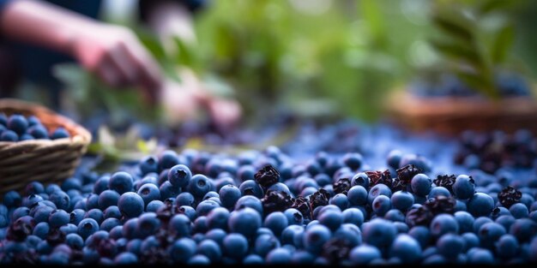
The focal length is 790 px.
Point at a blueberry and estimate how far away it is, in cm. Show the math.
Location: (364, 254)
Endpoints: (349, 257), (380, 252)
Size in pixels = sqrt((380 - 349)**2 + (257 - 252)**2) = 31 px
Physical size ~ 1.4 cm
Distance from the camera = focal length * physical size / size in pixels = 790 * 1.4 / 31 = 35.7 cm
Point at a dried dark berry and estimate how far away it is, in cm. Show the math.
Location: (276, 201)
Endpoints: (262, 204), (292, 199)
Size in pixels = sqrt((292 - 262)**2 + (204 - 199)**2) = 30 px
Physical size ~ 1.4 cm
Distance from the camera = focal length * physical size / size in pixels = 790 * 1.4 / 30 = 36.9 cm
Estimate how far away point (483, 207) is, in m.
0.38
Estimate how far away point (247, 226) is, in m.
0.36
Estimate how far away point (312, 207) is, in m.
0.39
